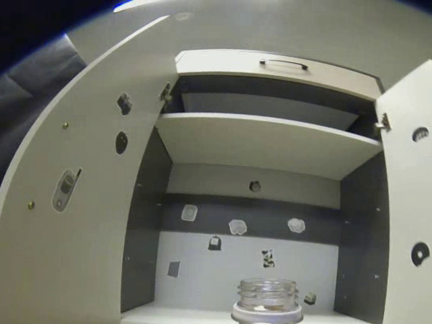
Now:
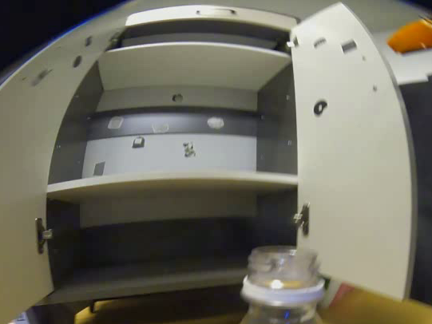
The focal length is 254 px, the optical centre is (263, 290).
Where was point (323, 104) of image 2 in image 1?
[423, 249]
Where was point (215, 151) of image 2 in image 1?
[295, 262]
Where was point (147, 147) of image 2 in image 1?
[224, 251]
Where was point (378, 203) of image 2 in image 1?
out of view
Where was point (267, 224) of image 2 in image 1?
out of view
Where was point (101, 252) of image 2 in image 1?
out of view
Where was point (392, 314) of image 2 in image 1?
out of view
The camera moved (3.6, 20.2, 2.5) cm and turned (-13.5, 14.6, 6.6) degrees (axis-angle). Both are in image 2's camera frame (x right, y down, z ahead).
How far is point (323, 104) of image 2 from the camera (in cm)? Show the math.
Same point in image 1: (423, 249)
Lens distortion: too large to triangulate
Depth by eye ≈ 33.6 cm
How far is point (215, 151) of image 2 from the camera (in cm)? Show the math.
Same point in image 1: (295, 262)
Lens distortion: too large to triangulate
Depth by eye ≈ 62.4 cm
